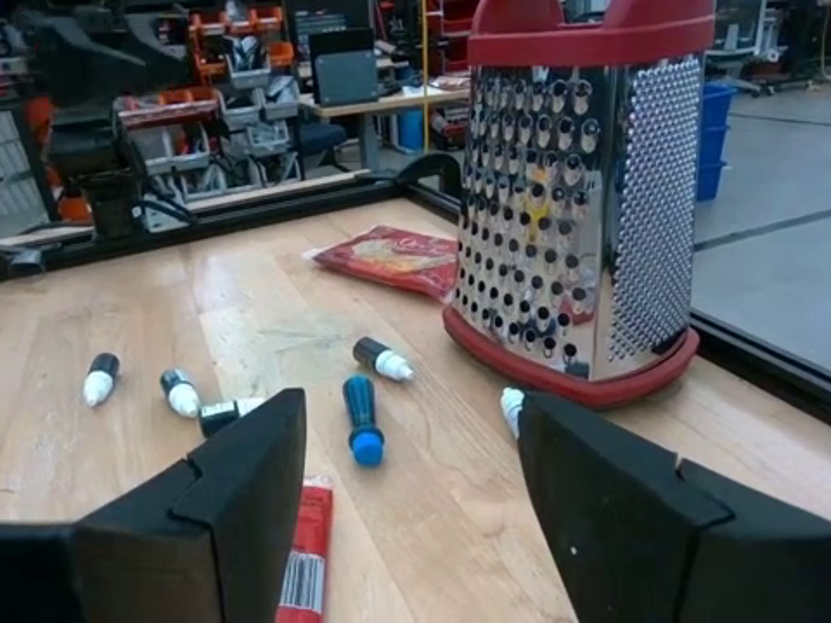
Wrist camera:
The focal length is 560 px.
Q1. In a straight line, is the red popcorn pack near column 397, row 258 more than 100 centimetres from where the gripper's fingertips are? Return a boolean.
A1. False

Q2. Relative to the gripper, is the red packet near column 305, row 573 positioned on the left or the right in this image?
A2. Left

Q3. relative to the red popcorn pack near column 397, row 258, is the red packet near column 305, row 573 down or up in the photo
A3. Down

